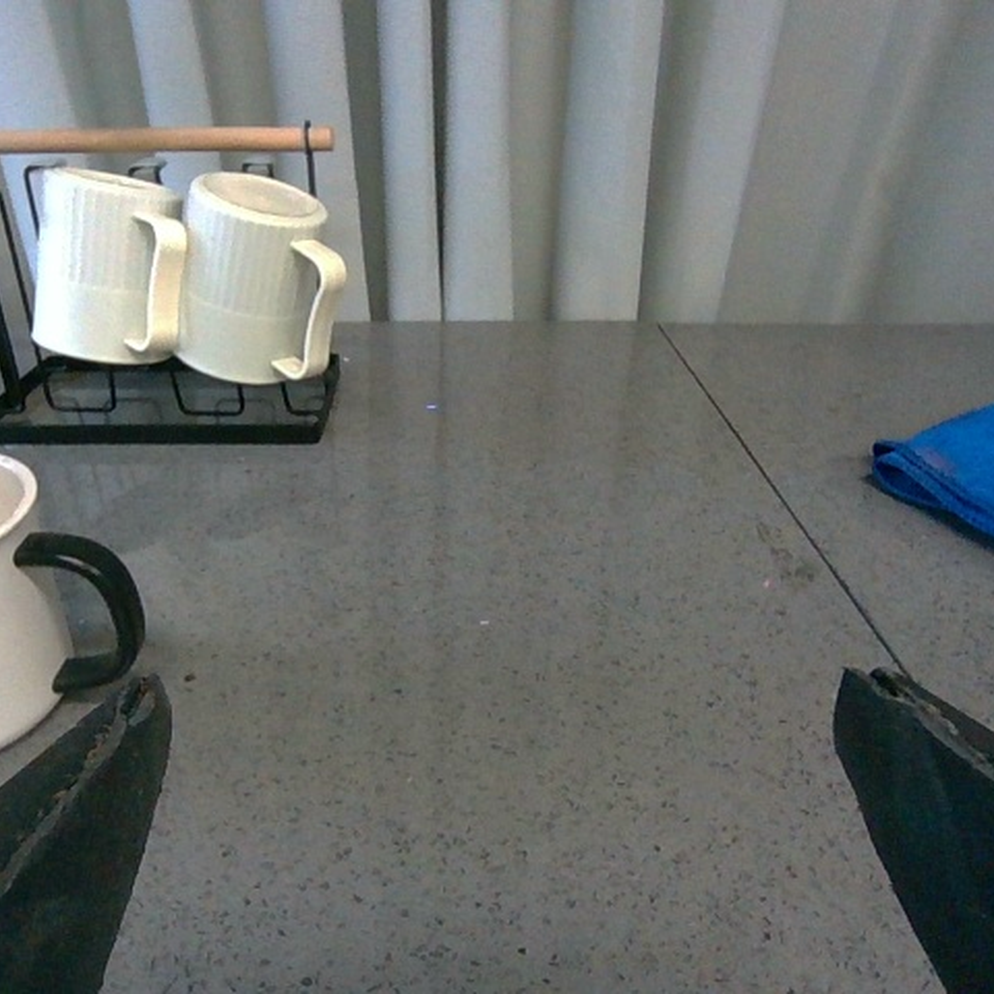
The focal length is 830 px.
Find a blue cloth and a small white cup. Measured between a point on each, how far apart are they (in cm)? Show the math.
Blue cloth: at (992, 466), depth ~ 42.7 cm
Small white cup: at (112, 232), depth ~ 44.9 cm
Offset across the image ~ 48.5 cm
Depth offset = 44.9 - 42.7 = 2.2 cm
Straight-line distance = sqrt(offset across the image**2 + depth offset**2) = sqrt(48.5**2 + 2.2**2) = 48.5 cm
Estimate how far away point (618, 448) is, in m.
0.516
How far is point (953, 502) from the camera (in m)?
0.420
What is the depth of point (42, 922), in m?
0.073
